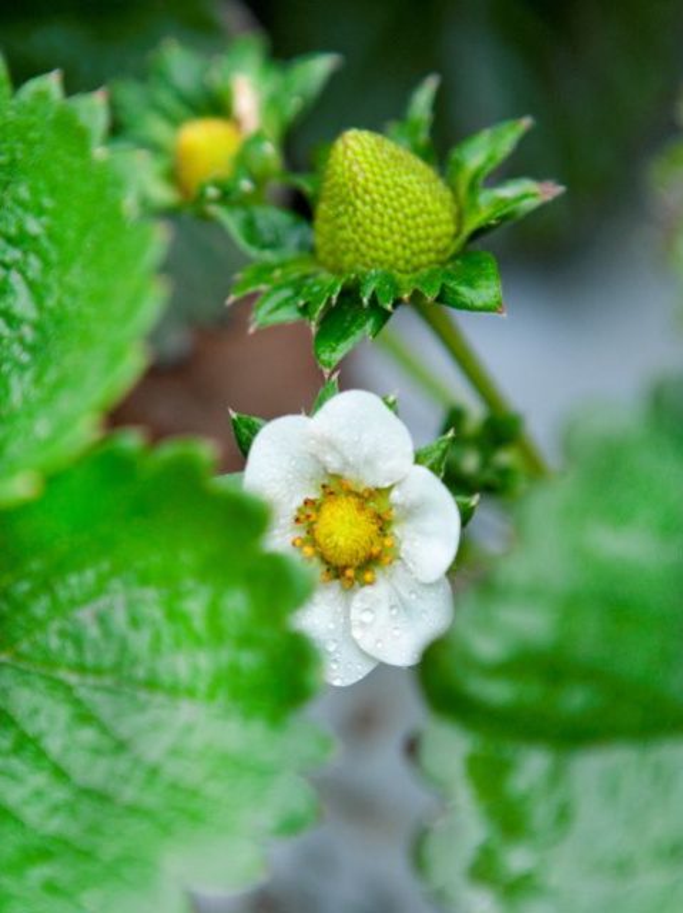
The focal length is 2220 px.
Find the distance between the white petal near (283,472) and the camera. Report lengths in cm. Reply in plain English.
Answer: The distance between the lens and the white petal near (283,472) is 21.1 cm.
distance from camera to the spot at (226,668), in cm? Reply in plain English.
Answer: From the viewpoint of this photo, the spot at (226,668) is 20.4 cm away.
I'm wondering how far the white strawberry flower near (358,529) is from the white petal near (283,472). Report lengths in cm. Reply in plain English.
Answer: The distance separating the white petal near (283,472) and the white strawberry flower near (358,529) is roughly 0.9 cm.
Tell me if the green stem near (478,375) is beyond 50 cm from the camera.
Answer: No.
